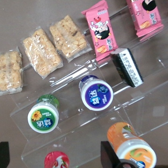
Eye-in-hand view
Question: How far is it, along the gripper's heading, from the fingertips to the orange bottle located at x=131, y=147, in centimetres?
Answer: 6.5 cm

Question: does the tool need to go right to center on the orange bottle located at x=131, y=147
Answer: Yes

